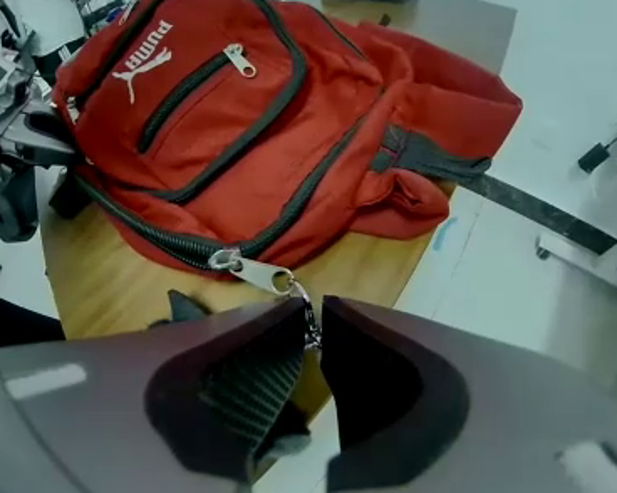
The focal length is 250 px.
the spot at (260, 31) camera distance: 19.0 centimetres
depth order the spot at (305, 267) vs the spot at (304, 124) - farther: the spot at (304, 124)
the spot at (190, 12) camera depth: 17.0 centimetres
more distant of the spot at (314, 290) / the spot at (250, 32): the spot at (250, 32)
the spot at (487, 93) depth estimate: 16.1 centimetres
